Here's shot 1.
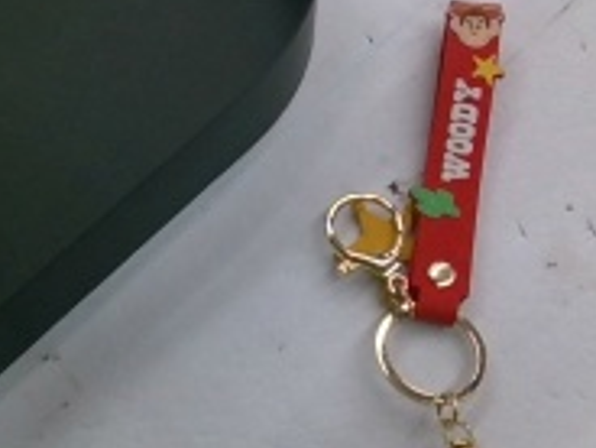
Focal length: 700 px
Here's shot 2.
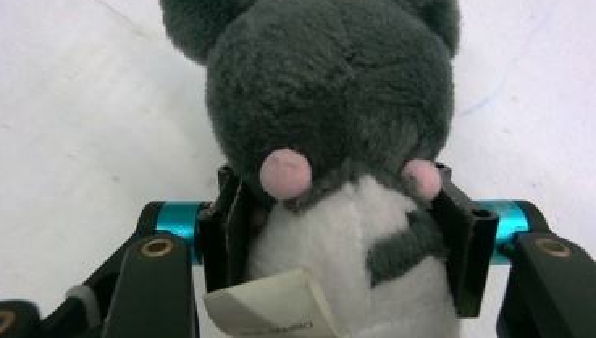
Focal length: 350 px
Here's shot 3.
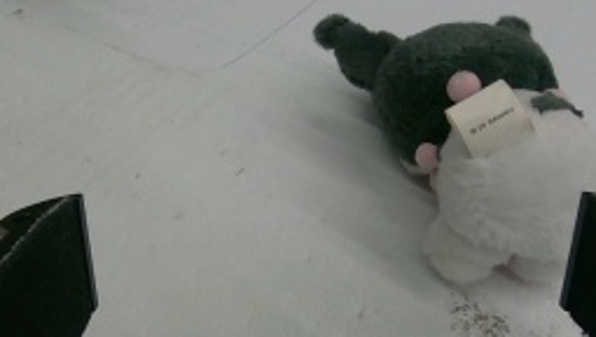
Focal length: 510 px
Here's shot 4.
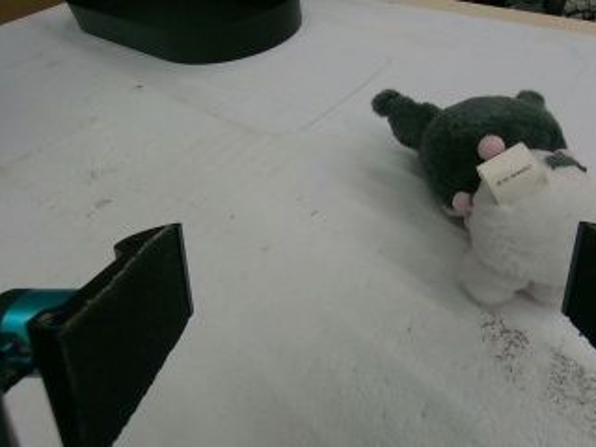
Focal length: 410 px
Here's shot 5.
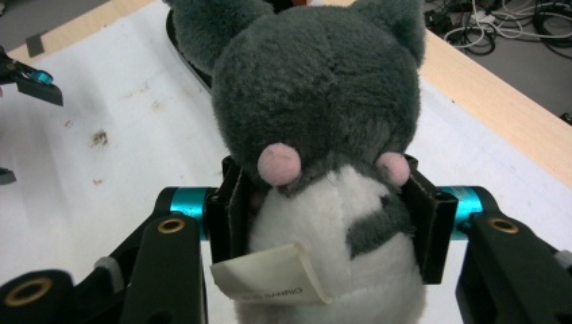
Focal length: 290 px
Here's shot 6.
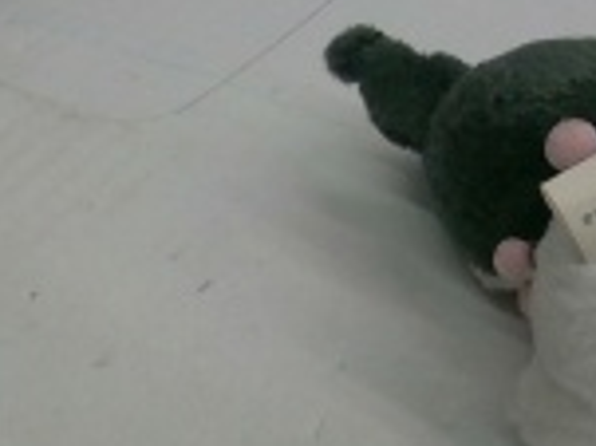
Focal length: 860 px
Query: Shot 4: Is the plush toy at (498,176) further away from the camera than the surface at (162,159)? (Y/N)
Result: N.
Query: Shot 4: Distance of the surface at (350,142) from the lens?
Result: About 25.0cm.
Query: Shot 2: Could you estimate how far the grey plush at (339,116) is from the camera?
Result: I'd estimate 7.3cm.
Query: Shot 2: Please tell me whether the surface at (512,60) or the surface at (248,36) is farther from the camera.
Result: The surface at (512,60) is deeper.
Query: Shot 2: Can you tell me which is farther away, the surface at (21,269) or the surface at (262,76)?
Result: My answer is the surface at (21,269).
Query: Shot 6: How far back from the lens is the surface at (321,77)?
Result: Somewhere near 28.2cm.
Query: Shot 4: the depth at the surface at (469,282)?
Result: Looks like 15.6cm.
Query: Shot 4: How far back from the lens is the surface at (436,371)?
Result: The surface at (436,371) sits about 14.6cm away.
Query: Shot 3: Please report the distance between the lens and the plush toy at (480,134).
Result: Around 14.0cm.
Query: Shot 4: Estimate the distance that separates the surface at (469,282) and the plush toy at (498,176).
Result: Around 4.7cm, point to point.
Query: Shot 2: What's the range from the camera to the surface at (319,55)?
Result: I'd estimate 7.1cm.
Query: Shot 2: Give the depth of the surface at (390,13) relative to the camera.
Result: The camera is 7.5cm from the surface at (390,13).
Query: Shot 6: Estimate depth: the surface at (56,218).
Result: 23.7cm or so.
